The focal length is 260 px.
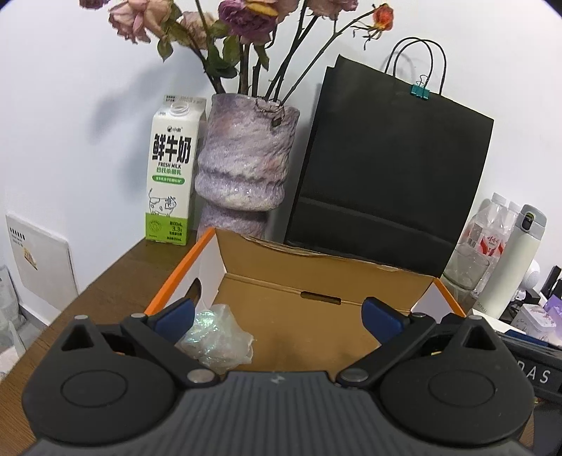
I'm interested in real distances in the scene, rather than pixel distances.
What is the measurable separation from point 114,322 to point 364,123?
384mm

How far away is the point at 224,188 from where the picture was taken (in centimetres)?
33.1

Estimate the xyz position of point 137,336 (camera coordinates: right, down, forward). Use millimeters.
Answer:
(-47, 34, 75)

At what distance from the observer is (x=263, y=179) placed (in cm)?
33.6

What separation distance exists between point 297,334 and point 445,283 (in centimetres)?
29.4

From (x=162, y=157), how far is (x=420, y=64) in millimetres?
463

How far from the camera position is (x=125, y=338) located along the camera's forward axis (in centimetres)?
7.8

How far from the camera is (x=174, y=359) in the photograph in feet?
0.21

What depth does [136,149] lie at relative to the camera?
0.45 metres

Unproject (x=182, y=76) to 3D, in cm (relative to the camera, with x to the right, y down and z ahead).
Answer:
(-17.6, -29.1, 39.6)

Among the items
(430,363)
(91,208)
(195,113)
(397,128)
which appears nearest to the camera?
(430,363)

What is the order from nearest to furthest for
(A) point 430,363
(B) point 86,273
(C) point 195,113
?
1. (A) point 430,363
2. (C) point 195,113
3. (B) point 86,273

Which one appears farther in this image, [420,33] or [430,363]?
[420,33]

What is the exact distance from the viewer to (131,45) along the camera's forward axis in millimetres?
368

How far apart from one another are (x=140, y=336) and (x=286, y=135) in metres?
0.31

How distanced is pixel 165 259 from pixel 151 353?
329mm

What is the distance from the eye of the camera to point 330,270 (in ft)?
1.13

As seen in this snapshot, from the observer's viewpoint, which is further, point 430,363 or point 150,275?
point 150,275

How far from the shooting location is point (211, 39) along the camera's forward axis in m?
0.26

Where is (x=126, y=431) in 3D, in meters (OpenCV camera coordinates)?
(-0.030, 0.039, 0.034)

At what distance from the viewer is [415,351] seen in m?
0.07

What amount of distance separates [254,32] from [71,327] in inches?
11.13

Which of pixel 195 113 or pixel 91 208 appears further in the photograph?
pixel 91 208
